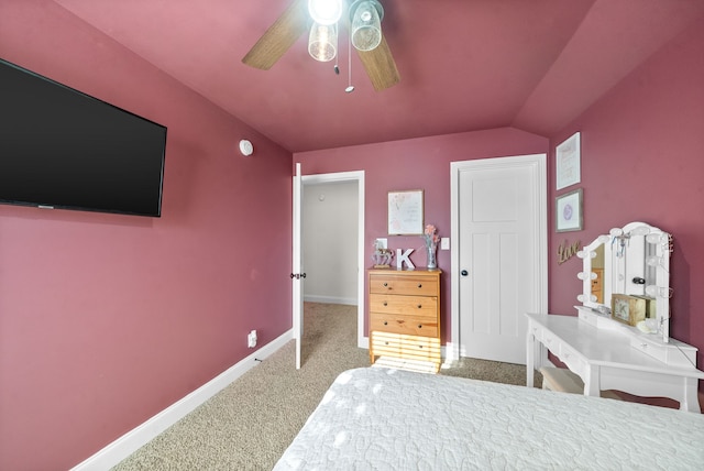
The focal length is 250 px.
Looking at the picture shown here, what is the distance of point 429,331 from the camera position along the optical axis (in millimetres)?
2338

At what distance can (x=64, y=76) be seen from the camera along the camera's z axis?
4.03 feet

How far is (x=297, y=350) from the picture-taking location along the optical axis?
2348 mm

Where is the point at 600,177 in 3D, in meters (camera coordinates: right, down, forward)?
(1.70, -0.40, 1.72)

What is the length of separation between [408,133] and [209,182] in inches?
76.4

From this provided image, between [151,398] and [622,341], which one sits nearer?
[622,341]

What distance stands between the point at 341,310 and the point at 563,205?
3363 mm

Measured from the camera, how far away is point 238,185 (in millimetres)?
2291

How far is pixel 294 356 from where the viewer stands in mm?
2654

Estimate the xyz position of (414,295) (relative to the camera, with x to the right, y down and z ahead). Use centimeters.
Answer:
(59, 57, 238)

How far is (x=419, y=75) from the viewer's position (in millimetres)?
1684

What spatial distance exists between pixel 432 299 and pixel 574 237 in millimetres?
1238

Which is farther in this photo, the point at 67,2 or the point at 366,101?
the point at 366,101

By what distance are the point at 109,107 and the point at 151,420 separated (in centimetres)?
184

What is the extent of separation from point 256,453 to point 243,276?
4.39 feet

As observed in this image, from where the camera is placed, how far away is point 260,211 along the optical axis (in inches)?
102

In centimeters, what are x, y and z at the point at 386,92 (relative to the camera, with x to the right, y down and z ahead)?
(26, -107, 189)

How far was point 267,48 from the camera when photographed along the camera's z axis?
1.11 metres

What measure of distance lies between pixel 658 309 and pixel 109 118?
9.41ft

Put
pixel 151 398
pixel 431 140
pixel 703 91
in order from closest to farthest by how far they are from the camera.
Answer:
pixel 703 91 → pixel 151 398 → pixel 431 140

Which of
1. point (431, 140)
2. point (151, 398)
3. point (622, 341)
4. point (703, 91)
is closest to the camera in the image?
point (703, 91)

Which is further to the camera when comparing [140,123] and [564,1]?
[140,123]

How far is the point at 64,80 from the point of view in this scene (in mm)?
1227
